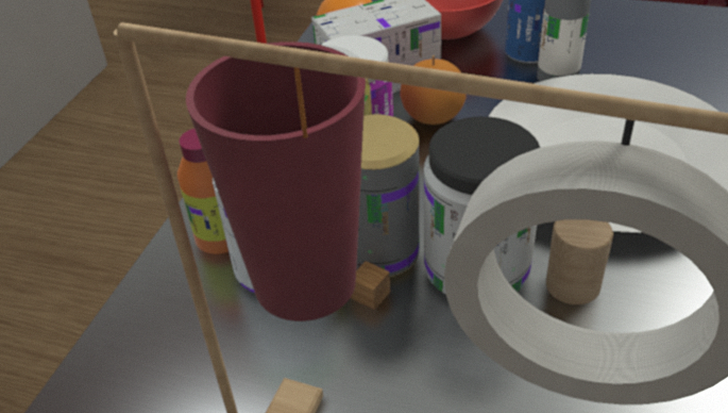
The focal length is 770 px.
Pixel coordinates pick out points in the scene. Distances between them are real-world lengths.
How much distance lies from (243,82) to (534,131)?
481 mm

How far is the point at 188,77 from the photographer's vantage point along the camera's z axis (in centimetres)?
228.1

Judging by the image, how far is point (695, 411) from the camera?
1.725 ft

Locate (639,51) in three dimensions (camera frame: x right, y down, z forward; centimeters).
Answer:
(31.2, -17.5, 87.9)

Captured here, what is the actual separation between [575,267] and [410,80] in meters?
0.369

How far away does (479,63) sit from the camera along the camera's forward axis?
87.9cm

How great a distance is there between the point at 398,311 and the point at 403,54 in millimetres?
320

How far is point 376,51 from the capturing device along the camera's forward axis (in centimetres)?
69.8

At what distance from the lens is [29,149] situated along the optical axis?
2048 millimetres

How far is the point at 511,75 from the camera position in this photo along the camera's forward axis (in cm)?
85.7

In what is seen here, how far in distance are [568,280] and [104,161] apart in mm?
1637

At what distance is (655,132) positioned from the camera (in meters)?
0.757

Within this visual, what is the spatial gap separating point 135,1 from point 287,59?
2621 mm

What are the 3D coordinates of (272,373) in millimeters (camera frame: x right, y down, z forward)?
(-68, 123, 569)

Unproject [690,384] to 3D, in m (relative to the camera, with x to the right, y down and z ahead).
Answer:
(0.110, 0.060, 0.260)

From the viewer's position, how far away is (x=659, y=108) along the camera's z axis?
224 mm

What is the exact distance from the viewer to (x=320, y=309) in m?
0.360
